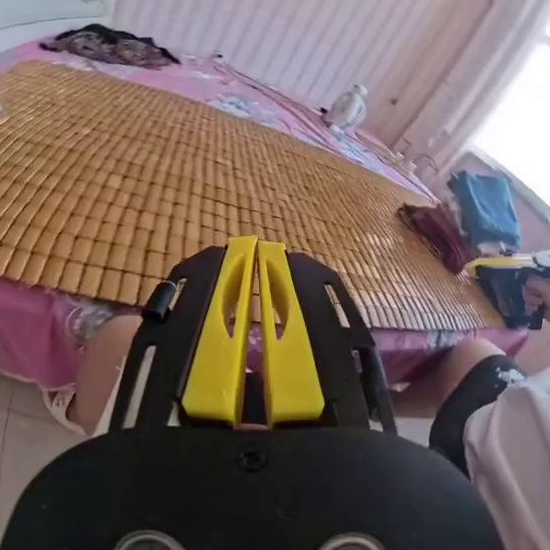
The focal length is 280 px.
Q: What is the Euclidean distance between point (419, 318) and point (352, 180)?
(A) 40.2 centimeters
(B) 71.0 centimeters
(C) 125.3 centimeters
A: B
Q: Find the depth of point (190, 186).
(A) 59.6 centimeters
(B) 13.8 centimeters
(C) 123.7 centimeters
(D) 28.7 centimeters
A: A
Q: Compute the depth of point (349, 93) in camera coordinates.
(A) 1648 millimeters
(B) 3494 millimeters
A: A
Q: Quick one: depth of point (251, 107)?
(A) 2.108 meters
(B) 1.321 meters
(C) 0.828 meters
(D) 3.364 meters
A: B
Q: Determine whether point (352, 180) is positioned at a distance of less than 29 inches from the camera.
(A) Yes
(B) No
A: B
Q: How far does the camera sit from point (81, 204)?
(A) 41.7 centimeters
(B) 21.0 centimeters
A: A
